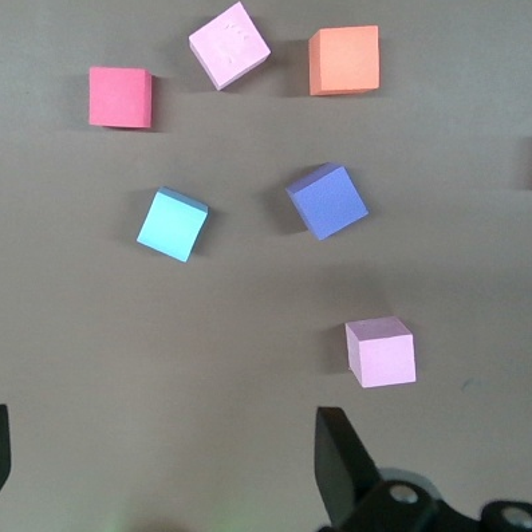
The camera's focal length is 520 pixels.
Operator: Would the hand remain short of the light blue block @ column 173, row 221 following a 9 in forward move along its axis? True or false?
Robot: true
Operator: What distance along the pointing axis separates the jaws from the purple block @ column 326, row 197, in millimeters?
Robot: roughly 404 mm
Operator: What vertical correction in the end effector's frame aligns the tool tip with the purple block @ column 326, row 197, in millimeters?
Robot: up: 73 mm
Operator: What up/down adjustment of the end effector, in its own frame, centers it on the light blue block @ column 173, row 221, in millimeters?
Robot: up: 46 mm
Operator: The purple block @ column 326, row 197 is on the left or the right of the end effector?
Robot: right
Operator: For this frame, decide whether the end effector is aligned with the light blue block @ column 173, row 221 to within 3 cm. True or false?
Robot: false
